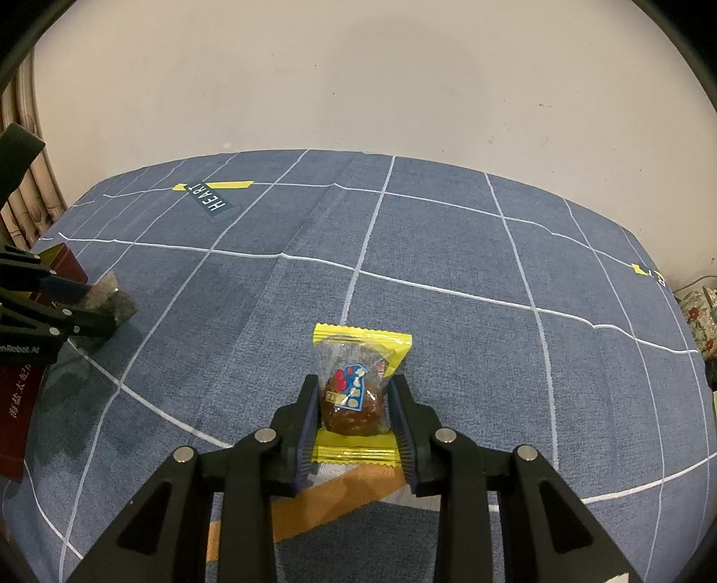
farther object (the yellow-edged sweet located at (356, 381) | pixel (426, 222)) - Pixel (426, 222)
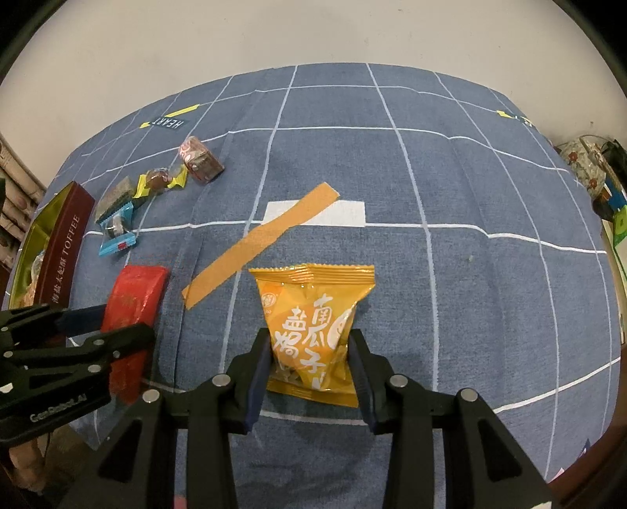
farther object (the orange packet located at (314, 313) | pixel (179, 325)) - Pixel (179, 325)
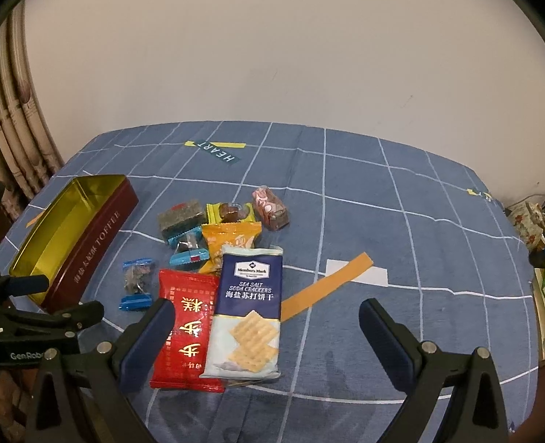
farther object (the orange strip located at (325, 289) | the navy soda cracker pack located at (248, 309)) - The orange strip
